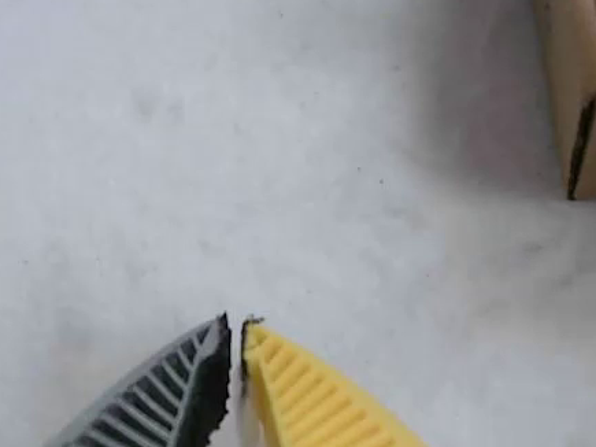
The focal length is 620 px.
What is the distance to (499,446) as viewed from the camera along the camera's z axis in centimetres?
15.1

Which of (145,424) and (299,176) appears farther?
(299,176)

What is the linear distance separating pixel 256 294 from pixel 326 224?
0.030 m

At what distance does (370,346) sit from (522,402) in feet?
0.131

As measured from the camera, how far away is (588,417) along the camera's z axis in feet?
0.483

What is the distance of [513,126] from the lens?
179 mm

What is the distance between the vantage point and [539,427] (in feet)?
0.491

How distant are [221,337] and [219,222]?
7.7 centimetres

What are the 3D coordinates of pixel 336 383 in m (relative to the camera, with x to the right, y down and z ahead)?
(0.007, 0.030, 0.114)

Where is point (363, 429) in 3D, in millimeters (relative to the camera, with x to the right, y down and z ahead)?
(11, 34, 103)

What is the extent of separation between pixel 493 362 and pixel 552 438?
0.070ft

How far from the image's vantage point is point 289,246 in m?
0.188

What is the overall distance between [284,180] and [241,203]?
16 mm

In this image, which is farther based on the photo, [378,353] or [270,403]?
[378,353]

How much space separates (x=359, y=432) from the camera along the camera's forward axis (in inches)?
4.04

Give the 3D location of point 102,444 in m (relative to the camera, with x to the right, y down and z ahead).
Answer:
(-0.031, 0.035, 0.095)

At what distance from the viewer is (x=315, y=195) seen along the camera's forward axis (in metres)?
0.191

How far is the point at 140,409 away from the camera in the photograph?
10.5cm

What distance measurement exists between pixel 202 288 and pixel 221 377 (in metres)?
0.072

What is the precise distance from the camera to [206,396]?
0.114m

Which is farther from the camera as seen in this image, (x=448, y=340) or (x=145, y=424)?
(x=448, y=340)
